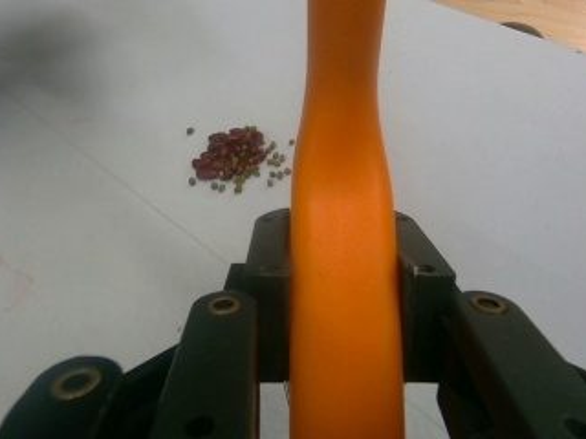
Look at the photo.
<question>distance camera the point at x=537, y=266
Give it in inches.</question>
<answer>Its depth is about 9.0 inches.</answer>
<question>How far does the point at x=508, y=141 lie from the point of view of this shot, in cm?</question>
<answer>The camera is 27.4 centimeters from the point at x=508, y=141.</answer>
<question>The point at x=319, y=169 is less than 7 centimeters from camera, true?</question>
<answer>No.</answer>
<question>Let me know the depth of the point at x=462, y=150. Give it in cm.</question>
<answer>Depth: 27.5 centimeters.</answer>
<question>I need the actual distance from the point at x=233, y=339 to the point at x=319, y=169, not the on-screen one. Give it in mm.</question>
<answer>~45 millimeters</answer>
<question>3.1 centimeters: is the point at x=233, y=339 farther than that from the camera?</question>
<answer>Yes.</answer>
